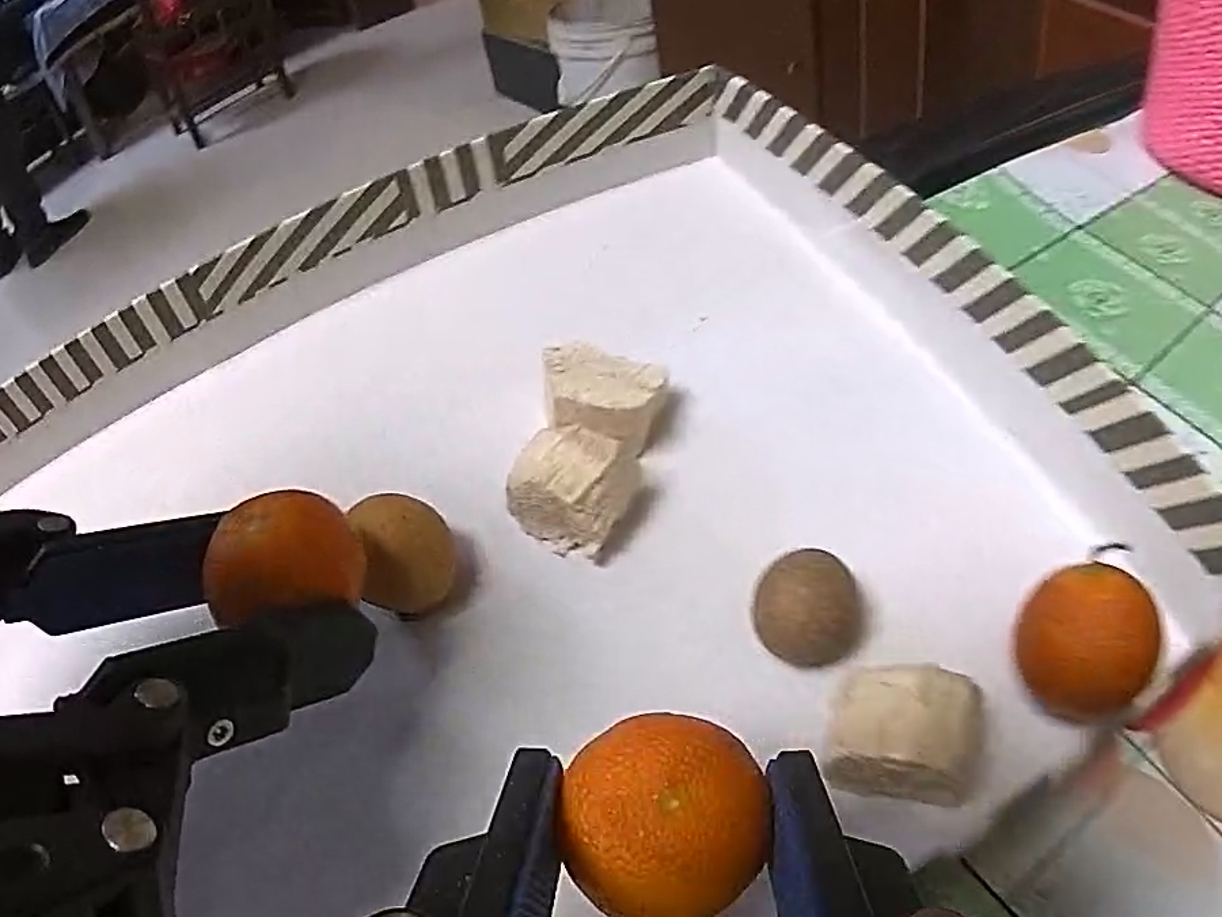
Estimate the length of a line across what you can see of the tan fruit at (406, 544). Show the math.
Physical span ≈ 2.7 cm
Edge pixels: (397, 493), (421, 617)
Apparent span = √((421 - 397)² + (617 - 493)²) = 126 px
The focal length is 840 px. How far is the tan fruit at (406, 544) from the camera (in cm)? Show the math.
Depth = focal length · physical span / apparent span = 840 · 2.7 / 126 = 18.0 cm
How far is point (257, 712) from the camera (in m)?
0.121
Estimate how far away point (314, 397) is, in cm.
22.0
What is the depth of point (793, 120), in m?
0.221
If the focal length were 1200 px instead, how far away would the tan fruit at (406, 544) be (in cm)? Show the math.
Depth = focal length · physical span / apparent span = 1200 · 2.7 / 126 = 25.7 cm
